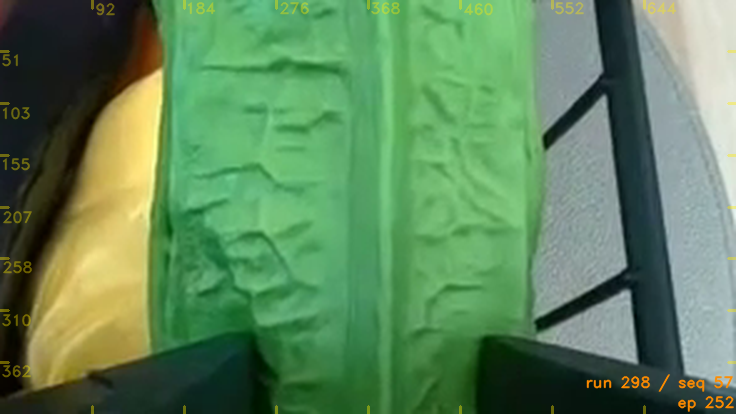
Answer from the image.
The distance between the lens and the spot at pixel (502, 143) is 11.7 cm.
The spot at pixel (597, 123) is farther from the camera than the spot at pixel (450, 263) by 14.3 cm.
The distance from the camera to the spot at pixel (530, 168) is 11.8 cm.
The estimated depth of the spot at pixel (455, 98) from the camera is 11.5 cm.
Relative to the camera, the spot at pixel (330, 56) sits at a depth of 11.1 cm.
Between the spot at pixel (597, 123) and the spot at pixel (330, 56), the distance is 16.3 cm.
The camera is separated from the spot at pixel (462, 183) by 11.4 cm.
